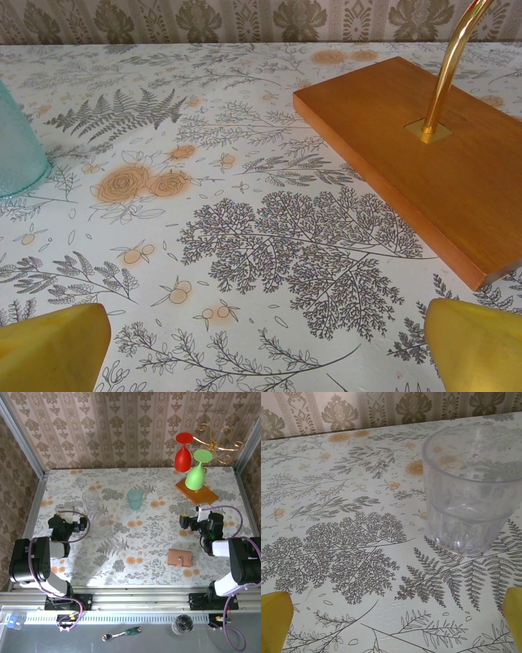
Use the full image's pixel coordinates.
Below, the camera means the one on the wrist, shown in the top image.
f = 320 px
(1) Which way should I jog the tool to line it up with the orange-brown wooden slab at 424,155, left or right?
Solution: right
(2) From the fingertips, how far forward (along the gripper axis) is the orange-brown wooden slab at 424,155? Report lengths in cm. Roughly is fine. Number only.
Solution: 14
